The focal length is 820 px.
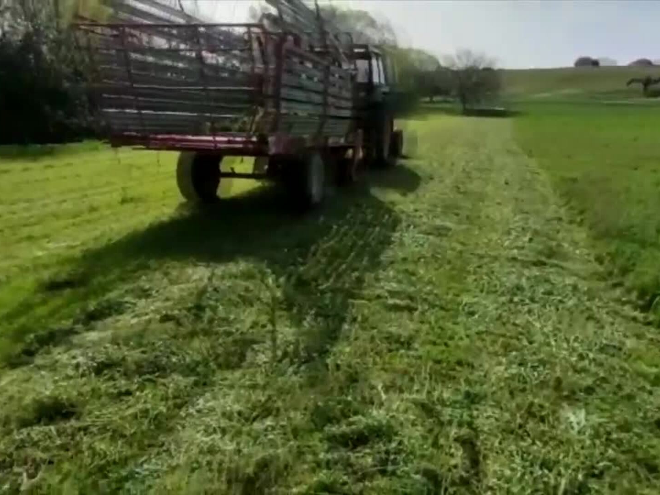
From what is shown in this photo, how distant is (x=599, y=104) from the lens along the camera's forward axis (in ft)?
198

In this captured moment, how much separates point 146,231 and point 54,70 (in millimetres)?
19586

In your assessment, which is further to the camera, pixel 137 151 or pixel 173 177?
pixel 137 151

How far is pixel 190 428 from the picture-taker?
3.83m

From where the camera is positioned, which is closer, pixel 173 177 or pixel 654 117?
pixel 173 177

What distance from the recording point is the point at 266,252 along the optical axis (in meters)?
7.20

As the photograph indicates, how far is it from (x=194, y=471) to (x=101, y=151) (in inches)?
709

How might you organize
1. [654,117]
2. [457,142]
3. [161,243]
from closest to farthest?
[161,243] < [457,142] < [654,117]

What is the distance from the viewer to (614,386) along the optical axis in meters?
4.47

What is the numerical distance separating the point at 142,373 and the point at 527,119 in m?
43.9

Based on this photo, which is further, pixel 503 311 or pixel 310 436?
pixel 503 311

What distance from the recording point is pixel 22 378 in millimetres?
4384

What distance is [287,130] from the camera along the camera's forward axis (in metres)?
7.97

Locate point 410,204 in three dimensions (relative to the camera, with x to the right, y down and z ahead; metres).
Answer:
(1.05, -0.56, 10.57)

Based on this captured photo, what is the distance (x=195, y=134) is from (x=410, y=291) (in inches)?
127

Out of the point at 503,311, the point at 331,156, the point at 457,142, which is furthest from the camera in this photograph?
the point at 457,142

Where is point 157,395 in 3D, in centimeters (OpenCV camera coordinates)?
(-87, 75, 418)

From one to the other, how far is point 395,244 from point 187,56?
106 inches

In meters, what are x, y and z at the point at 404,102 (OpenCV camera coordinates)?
(1.47, -2.83, 16.02)

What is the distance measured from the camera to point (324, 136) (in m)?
9.60

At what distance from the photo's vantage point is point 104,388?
4247mm

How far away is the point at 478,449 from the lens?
12.0 feet

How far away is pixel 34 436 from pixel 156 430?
20.8 inches
